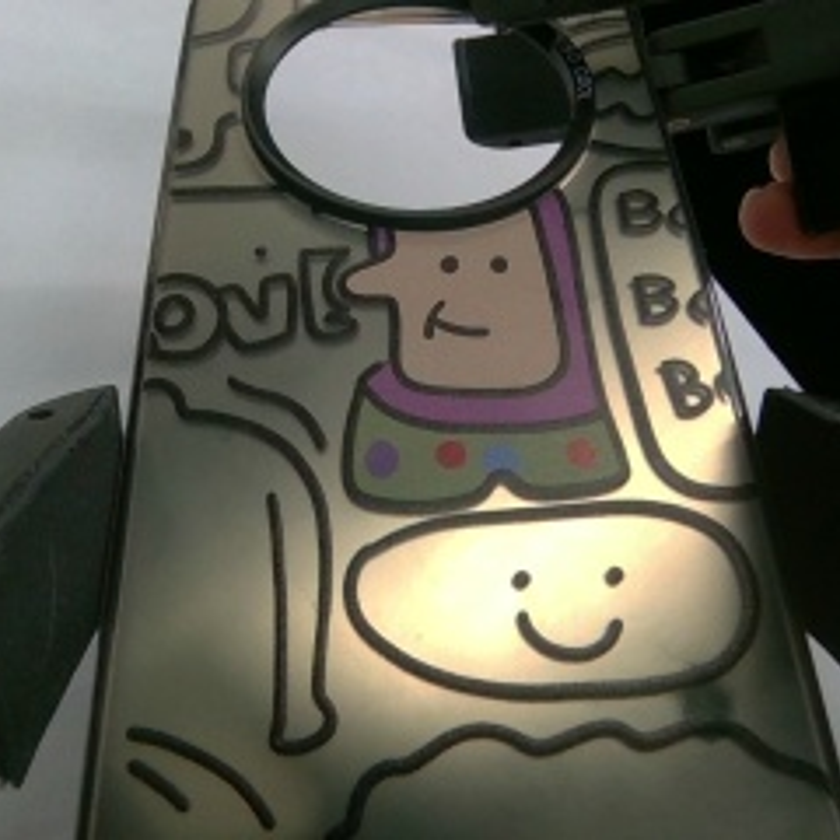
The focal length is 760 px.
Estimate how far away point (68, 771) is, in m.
0.11
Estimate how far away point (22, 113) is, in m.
0.20
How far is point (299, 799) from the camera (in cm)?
8.2
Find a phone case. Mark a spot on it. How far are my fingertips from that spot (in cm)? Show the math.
Where the fingertips would meet: pixel (424, 433), depth ≈ 11.2 cm
Phone case: pixel (453, 638), depth ≈ 8.7 cm
Ahead = object depth - fingertip depth = 8.7 - 11.2 = -2.5 cm
Right of the fingertips ≈ 0.1 cm
Down from the fingertips ≈ 2.3 cm
Total distance = √(ahead² + right² + down²) = √((-2.5)² + 0.1² + 2.3²) = 3.4 cm
